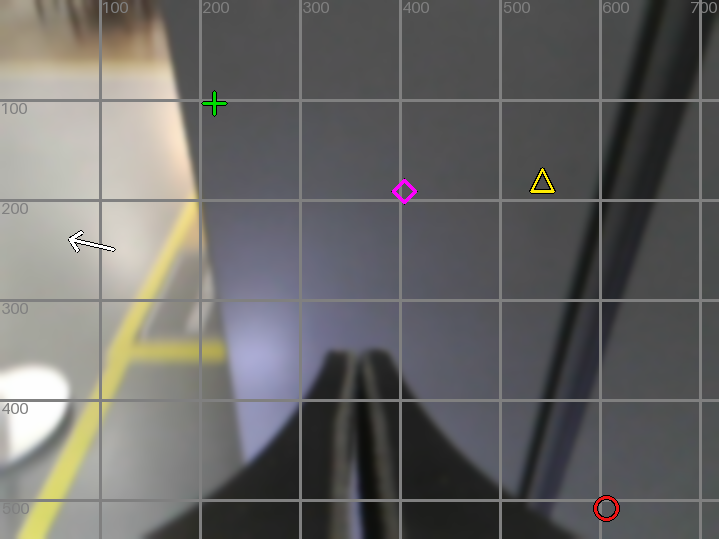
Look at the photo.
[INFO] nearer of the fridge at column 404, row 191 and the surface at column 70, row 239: The fridge at column 404, row 191.
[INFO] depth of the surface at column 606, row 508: 0.77 metres.
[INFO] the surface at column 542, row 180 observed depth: 0.52 metres.
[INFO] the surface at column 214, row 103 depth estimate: 0.47 metres.
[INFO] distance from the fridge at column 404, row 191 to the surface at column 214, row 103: 0.18 metres.
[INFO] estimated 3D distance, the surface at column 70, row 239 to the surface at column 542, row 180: 1.94 metres.
